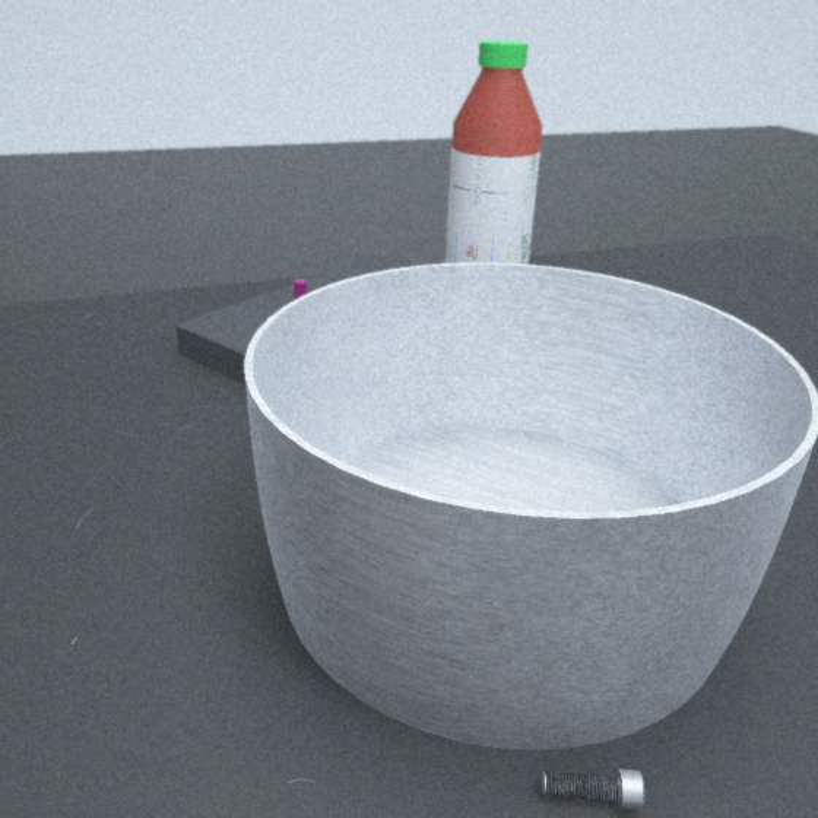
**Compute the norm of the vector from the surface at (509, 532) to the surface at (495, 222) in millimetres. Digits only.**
360

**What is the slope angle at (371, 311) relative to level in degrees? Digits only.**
89

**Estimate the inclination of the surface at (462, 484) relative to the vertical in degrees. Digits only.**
90

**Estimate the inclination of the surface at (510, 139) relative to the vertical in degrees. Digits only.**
0

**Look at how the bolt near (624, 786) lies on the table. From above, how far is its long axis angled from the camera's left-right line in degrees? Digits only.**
4

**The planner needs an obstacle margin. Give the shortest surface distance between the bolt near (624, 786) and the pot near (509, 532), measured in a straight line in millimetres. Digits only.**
9

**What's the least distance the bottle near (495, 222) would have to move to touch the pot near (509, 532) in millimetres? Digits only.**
186

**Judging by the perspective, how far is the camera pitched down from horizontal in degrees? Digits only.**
29

